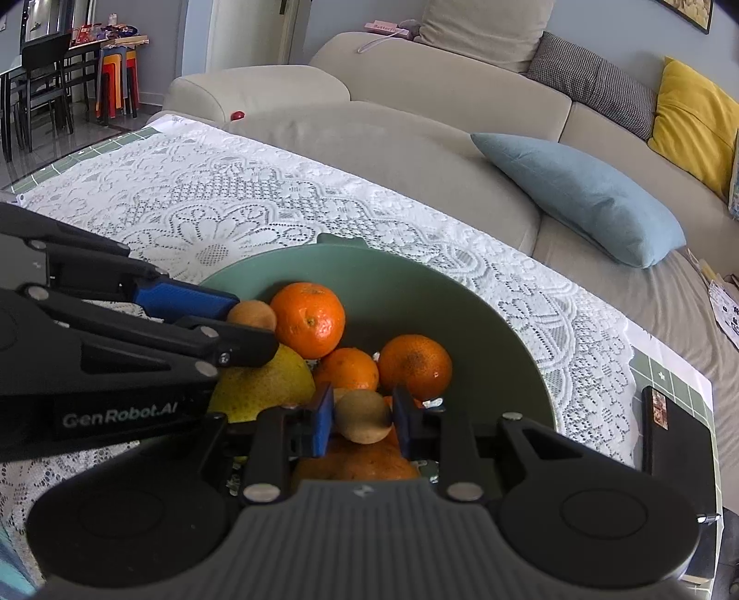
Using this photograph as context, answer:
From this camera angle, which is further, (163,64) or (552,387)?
(163,64)

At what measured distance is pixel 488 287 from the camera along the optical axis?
0.36m

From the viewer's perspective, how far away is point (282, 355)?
0.17m

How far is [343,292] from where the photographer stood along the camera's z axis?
0.732 feet

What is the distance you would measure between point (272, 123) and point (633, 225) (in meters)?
0.74

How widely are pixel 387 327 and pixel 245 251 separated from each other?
0.577 ft

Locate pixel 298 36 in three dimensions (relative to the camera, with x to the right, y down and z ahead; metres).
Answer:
(-0.553, -2.285, 2.172)

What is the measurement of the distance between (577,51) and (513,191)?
0.81 metres

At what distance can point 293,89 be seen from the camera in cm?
88.9

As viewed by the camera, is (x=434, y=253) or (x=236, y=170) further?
(x=236, y=170)

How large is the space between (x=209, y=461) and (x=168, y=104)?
3.467 ft

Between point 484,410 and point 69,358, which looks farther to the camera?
point 484,410

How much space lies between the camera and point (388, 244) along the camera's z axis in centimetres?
37.9

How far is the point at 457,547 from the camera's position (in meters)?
0.04

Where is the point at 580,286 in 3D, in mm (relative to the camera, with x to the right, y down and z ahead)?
(322, -36, 444)

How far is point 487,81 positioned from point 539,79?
190 mm

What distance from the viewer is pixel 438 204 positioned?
1.640 feet

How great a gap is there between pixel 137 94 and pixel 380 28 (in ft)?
6.79

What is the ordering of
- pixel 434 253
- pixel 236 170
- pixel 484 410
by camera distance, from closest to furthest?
pixel 484 410
pixel 434 253
pixel 236 170

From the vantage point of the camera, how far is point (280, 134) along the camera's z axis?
0.62 meters

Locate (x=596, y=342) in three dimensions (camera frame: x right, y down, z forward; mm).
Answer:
(267, 37, 332)

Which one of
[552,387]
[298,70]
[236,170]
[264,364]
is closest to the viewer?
[264,364]

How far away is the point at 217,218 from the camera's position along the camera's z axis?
357 millimetres
